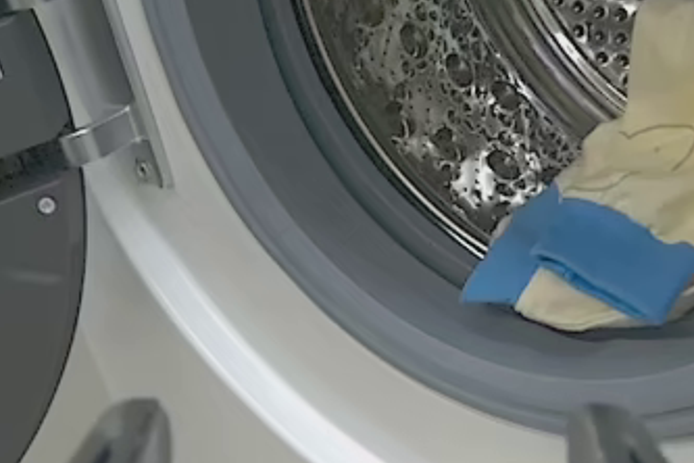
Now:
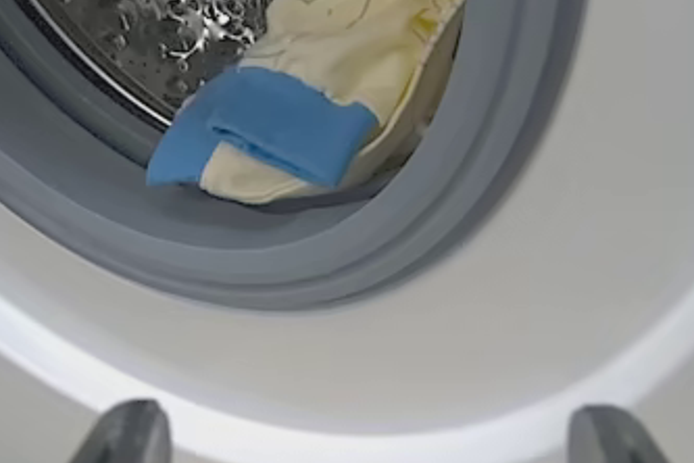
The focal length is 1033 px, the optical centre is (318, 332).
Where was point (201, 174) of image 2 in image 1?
[518, 297]
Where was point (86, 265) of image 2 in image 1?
[389, 372]
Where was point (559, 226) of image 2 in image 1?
out of view
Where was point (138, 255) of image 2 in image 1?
[450, 370]
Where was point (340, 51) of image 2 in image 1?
[675, 192]
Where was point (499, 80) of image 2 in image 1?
out of view
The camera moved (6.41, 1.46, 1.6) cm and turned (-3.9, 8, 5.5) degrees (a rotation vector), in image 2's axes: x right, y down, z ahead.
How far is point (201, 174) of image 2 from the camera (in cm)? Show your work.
Same point in image 1: (518, 297)
Lens distortion: small
Corrected for the turn = (518, 297) rotated by (3.9, -8, -5.5) degrees = (365, 216)
Disparity in x = 365 − 201 = 164 px
Pixels from centre = 365 − 318 = 47 px
Depth = (focal length × move right − pixels from centre × move ahead) / disparity = (1033 × 6.41 − 47 × 1.6) / 164 = (6621.53 − 75.2) / 164 = 6546.33 / 164 = 39.9 cm
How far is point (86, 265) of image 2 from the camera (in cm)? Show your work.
Same point in image 1: (389, 372)
Lens distortion: small
Corrected for the turn = (389, 372) rotated by (3.9, -8, -5.5) degrees = (245, 302)
Disparity in x = 245 − 86 = 159 px
Pixels from centre = 245 − 318 = -73 px
Depth = (focal length × move right − pixels from centre × move ahead) / disparity = (1033 × 6.41 − (-73) × 1.6) / 159 = (6621.53 − (-116.8)) / 159 = 6738.33 / 159 = 42.4 cm
